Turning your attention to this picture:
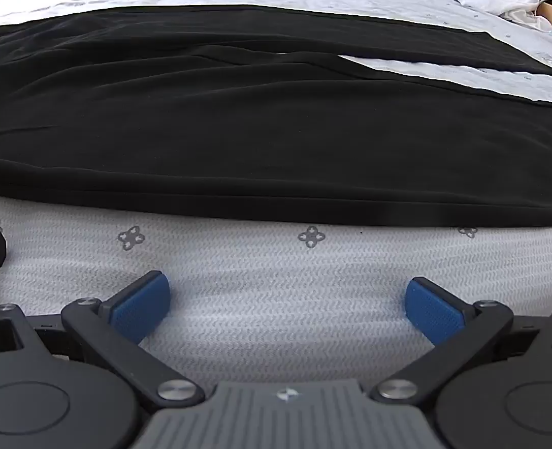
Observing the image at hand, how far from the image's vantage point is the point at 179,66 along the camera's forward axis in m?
0.319

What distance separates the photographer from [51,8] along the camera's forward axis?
22.86 inches

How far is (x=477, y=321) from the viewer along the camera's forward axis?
3.07 inches

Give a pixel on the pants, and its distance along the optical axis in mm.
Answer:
(241, 128), 245 mm

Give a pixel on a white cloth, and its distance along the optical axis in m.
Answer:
(501, 2), 0.880 m

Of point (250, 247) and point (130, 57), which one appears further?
point (130, 57)

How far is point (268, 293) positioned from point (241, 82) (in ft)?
0.689

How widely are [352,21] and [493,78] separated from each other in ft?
0.806

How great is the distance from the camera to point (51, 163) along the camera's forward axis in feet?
0.664

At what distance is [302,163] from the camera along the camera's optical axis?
0.724 feet

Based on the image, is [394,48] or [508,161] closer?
[508,161]

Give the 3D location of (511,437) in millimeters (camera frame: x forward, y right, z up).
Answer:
(42, 35, -33)

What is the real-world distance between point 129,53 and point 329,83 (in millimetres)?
203

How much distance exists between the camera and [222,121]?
250mm

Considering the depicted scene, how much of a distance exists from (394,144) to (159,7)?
0.470 metres

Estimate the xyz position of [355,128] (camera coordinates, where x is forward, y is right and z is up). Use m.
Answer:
(0.258, 0.056, 0.067)

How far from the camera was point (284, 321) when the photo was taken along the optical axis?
0.144 meters

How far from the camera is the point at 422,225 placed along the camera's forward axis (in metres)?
0.184
